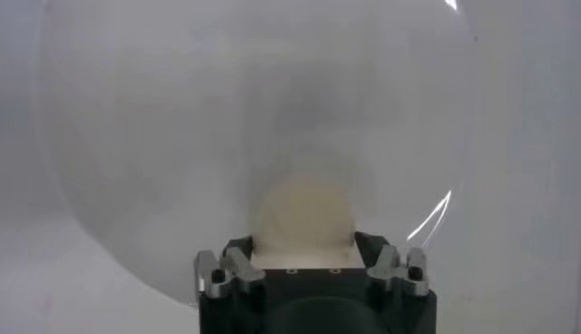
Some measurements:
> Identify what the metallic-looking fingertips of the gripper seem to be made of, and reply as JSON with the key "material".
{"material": "metal"}
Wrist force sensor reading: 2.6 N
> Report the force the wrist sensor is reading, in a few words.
2.6 N
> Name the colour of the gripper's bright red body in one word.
Black
> Where along the depth axis is the plate at 136,136, counting from the camera (cm)?
About 20.7 centimetres
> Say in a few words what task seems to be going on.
Handling a pale round object
